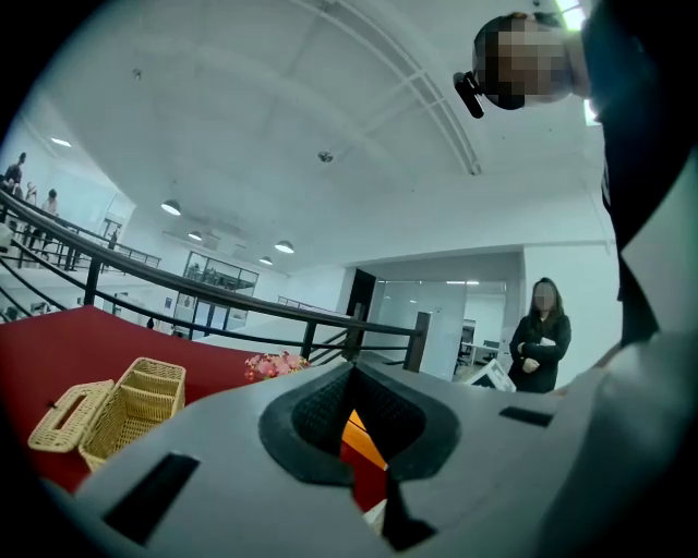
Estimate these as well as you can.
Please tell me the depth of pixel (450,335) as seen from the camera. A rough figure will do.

3.4 meters.

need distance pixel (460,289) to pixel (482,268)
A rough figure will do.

1.0 meters.

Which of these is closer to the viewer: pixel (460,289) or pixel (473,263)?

Pixel (473,263).

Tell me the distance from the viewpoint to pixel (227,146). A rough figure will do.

2.4 meters.

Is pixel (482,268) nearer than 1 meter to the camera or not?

No.

